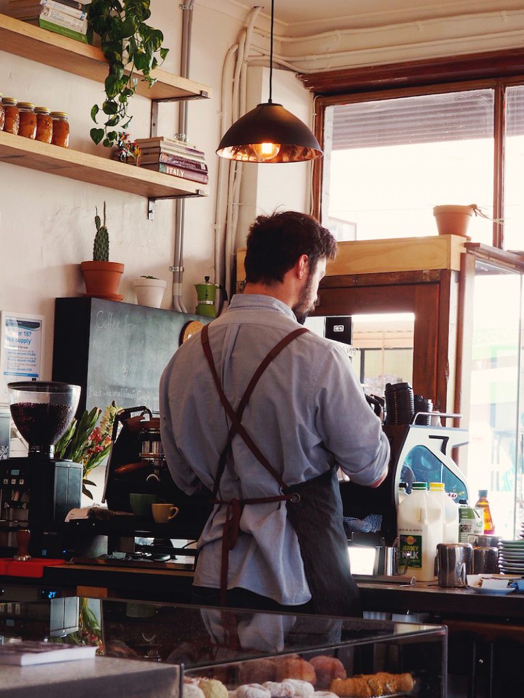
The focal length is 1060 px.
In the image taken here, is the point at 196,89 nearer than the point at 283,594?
No

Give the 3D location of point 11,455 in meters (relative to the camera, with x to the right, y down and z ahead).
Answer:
(-1.09, 0.47, 4.61)

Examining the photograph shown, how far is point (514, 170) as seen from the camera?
5676 millimetres

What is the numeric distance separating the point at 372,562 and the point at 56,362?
251 centimetres

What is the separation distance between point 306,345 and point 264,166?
146 inches

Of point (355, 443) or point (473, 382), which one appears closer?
point (355, 443)

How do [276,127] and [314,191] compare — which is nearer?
[276,127]

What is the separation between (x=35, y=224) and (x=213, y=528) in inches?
110

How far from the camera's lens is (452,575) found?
2.56 metres

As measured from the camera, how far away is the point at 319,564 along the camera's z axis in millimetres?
2301

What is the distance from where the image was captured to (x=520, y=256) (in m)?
5.48

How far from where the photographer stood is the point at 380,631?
1436 millimetres

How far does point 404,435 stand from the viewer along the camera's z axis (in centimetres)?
287

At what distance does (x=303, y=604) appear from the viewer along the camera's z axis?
2.29 metres

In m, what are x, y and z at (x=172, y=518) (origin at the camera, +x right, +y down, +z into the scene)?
(-0.25, 0.48, 2.98)

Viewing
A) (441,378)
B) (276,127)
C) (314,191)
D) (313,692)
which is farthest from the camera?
(314,191)

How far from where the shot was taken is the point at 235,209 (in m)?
5.86

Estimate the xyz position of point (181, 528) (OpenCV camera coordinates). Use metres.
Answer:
(-0.22, 0.50, 2.96)

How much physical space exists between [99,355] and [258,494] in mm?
2576

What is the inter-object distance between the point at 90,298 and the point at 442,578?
8.67 ft

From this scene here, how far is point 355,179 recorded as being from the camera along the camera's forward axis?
19.9ft

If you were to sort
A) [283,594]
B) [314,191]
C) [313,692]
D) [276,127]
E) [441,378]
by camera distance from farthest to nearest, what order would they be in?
[314,191], [441,378], [276,127], [283,594], [313,692]

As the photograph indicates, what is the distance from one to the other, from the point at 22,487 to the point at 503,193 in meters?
3.39
